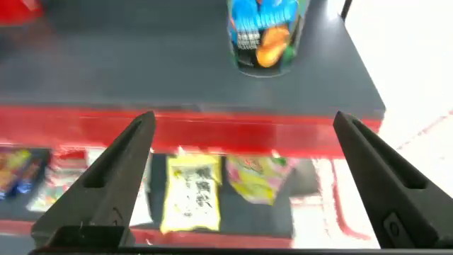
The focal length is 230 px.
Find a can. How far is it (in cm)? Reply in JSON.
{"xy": [265, 20], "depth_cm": 18.3}
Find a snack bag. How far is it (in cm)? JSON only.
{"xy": [257, 180], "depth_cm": 54.1}
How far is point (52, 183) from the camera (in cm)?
52.1
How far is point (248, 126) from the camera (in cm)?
21.2
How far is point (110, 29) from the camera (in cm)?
30.4
